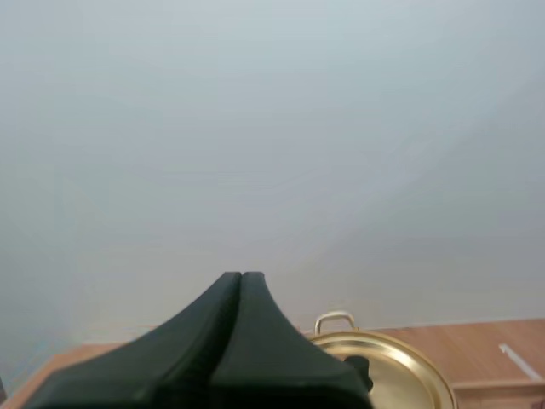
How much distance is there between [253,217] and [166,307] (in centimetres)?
20.2

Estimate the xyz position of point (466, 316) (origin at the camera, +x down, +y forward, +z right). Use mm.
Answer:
(179, 519, 297)

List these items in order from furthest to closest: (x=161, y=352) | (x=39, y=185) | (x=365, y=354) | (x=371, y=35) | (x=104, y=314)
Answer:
(x=104, y=314) → (x=39, y=185) → (x=371, y=35) → (x=365, y=354) → (x=161, y=352)

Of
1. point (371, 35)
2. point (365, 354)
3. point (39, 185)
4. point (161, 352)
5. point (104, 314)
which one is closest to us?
point (161, 352)

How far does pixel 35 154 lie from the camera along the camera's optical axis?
460 millimetres

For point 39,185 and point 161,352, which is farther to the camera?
point 39,185

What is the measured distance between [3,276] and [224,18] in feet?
1.653

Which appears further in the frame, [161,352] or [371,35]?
[371,35]

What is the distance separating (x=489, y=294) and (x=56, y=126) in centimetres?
68.2

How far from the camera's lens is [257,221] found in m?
0.486

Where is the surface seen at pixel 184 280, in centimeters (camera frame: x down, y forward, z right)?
(11.8, 50.8, -14.5)

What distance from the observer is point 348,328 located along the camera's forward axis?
1.718 ft

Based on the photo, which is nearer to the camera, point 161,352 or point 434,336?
point 161,352

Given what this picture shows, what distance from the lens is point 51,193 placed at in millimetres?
474

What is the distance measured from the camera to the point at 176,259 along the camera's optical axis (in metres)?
0.500

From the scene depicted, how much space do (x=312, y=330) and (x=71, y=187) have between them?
0.421 metres

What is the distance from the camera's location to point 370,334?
38.5cm

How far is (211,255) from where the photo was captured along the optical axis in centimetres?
49.8

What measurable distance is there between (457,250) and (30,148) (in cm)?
63.5

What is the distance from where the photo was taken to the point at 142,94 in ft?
1.452

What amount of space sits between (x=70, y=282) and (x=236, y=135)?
1.134 feet

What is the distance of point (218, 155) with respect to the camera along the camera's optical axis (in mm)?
464

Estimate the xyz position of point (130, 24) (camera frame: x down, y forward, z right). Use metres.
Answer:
(-0.231, 0.421, -0.190)
